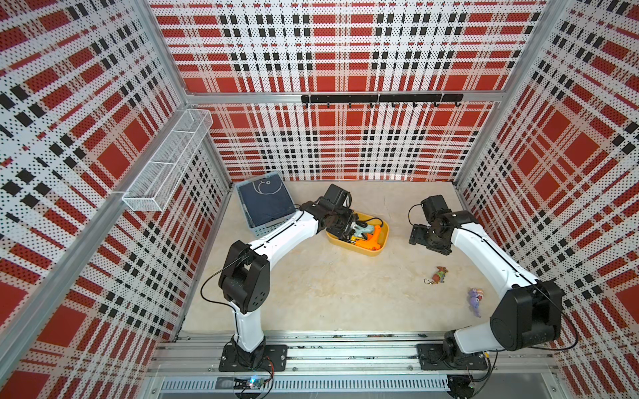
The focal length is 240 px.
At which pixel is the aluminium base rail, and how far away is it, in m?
(317, 363), 0.742 m
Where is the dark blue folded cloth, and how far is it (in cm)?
(265, 200), 108.2 cm
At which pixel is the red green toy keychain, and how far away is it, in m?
(439, 277), 0.904 m
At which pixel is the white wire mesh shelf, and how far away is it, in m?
(155, 186), 0.704 m
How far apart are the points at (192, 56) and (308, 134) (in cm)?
48.0
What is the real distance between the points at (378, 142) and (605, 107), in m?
0.696
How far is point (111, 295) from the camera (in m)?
0.624
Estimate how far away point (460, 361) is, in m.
0.685
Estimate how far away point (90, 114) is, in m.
0.573
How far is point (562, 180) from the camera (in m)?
0.713
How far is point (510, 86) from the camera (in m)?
0.874
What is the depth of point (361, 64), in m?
0.846
